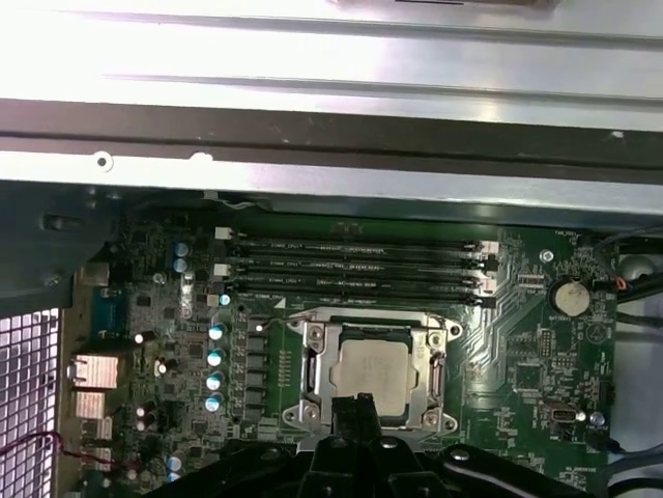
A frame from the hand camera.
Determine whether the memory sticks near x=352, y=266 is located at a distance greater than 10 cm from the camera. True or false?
True.
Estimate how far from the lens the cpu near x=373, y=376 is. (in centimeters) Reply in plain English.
The depth of the cpu near x=373, y=376 is 23.4 cm.
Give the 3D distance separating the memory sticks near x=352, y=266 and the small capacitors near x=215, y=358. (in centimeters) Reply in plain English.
Between the memory sticks near x=352, y=266 and the small capacitors near x=215, y=358, the distance is 9.4 cm.
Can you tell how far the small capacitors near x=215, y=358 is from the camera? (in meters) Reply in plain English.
Looking through the camera, the small capacitors near x=215, y=358 is about 0.233 m away.
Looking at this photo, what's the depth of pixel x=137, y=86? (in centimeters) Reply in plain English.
Pixel x=137, y=86 lies at roughly 26.9 cm from the camera.
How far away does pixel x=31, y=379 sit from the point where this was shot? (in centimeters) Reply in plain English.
The camera sees pixel x=31, y=379 at a depth of 18.8 cm.
